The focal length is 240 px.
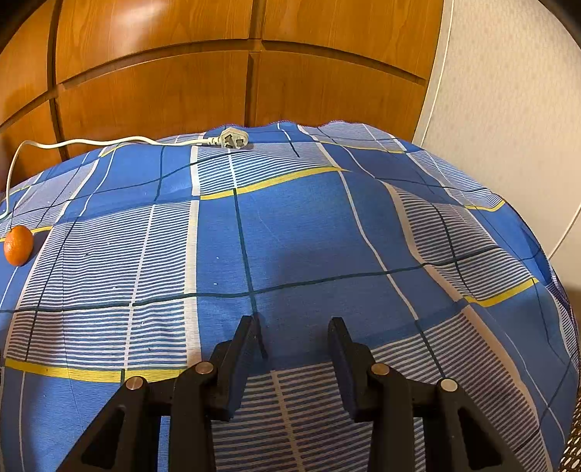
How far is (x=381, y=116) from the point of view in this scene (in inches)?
17.19

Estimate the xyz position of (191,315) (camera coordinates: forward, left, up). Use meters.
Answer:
(0.115, 0.054, -0.042)

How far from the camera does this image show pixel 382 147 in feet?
1.215

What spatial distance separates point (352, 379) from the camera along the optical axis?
0.222 ft

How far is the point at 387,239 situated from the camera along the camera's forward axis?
18.0 centimetres

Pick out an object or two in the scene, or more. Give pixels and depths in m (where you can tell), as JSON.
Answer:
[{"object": "plug", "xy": [231, 138], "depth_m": 0.273}, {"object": "tangerine", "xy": [17, 245]}]

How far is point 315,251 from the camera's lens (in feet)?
0.532

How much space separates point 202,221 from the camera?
17.6 cm

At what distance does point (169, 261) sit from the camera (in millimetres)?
142

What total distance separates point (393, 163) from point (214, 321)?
31.9 cm

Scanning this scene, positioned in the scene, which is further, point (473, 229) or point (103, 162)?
point (103, 162)

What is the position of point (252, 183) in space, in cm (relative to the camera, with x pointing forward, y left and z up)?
(20.9, 3.4, 4.7)

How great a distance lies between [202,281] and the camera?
0.133m

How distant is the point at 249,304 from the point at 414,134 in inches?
22.22

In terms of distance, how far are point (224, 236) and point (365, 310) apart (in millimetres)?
108

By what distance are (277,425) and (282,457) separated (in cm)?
1.5

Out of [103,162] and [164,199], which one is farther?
[103,162]

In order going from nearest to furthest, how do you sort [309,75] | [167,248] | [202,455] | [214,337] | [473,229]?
[202,455], [214,337], [167,248], [473,229], [309,75]
